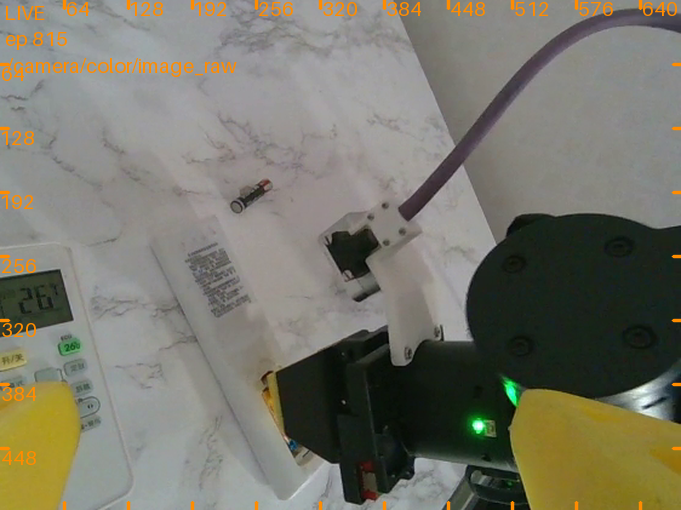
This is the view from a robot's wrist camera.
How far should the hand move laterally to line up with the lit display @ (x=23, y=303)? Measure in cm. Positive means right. -12.8
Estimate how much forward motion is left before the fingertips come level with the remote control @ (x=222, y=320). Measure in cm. 16.5
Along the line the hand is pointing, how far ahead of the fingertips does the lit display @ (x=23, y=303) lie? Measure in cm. 11.1
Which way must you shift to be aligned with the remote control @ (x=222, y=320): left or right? left
